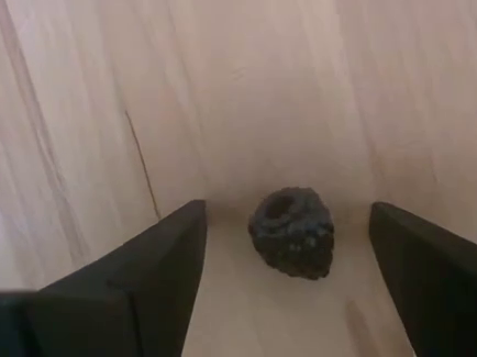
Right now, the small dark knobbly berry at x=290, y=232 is 0.020 m from the gripper tips.
